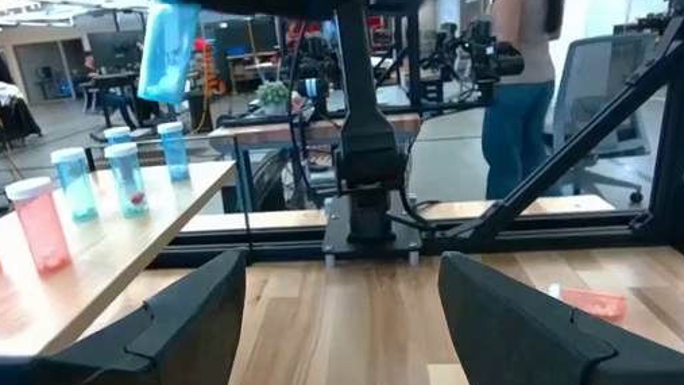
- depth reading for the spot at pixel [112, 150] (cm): 36
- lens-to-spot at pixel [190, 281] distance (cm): 8
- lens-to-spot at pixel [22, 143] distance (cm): 389
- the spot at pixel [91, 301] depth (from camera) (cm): 24
